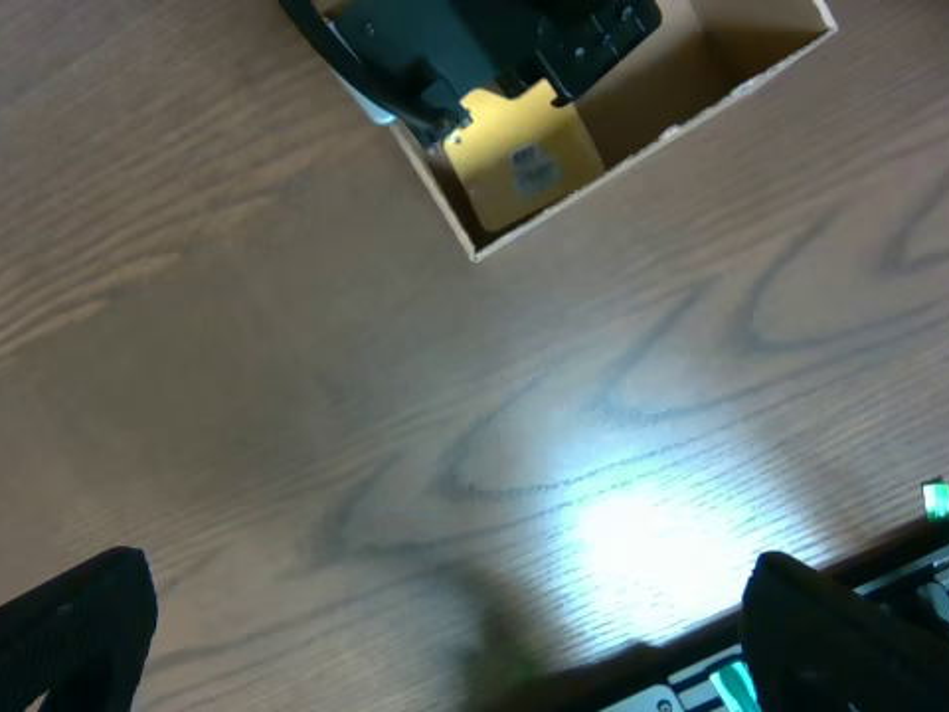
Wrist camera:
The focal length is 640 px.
Find the distance between the box located at [724, 42] and the camera. Use cm. -> 36.6 cm
To center the gripper's aim on the box located at [724, 42], which vertical direction in the camera picture? -> up
In the left-right direction, how far is the box located at [724, 42] from the fingers (cm)? -> right: 16.2 cm
